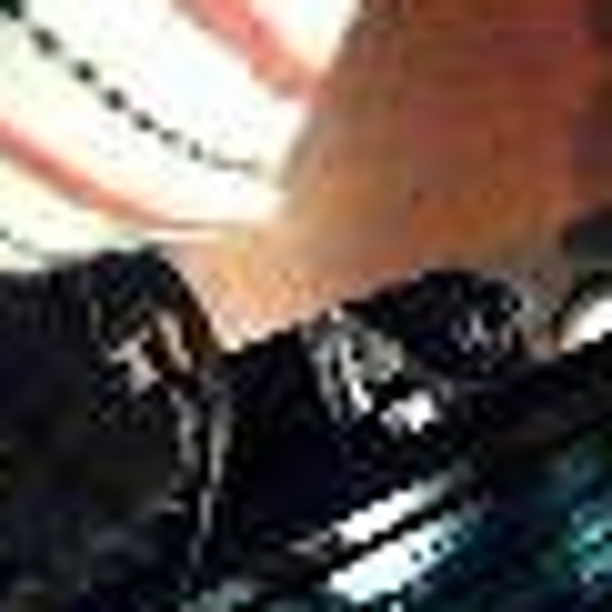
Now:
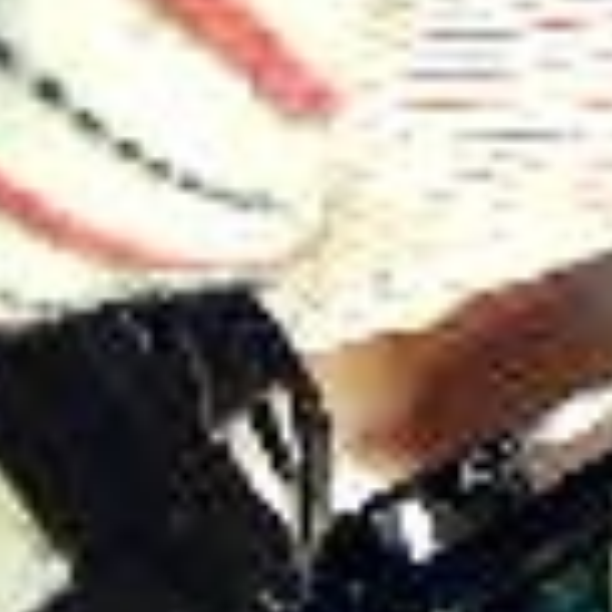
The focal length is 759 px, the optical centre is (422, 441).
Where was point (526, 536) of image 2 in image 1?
[525, 406]
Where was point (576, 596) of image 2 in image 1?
[582, 476]
